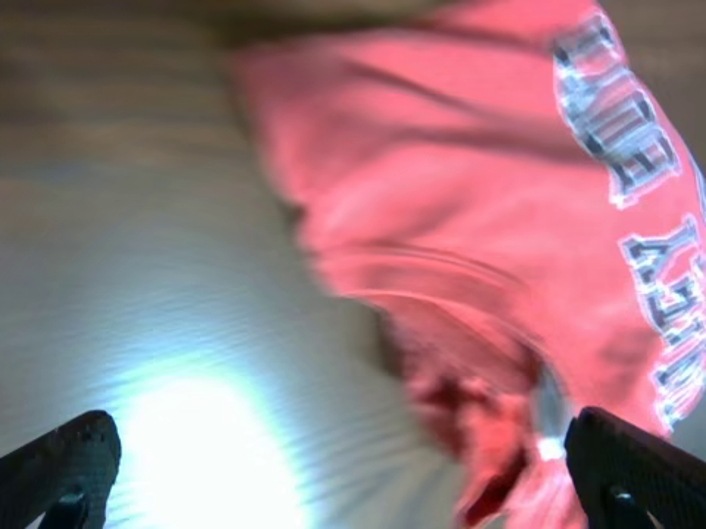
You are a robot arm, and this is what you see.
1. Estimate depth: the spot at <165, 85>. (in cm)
about 17.6 cm
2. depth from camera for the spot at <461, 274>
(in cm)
about 18.5 cm
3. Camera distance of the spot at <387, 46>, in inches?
about 7.8 in
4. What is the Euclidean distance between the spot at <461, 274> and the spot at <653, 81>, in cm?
about 22.3 cm
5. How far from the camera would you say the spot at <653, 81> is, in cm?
about 30.2 cm
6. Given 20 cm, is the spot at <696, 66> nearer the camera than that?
nope
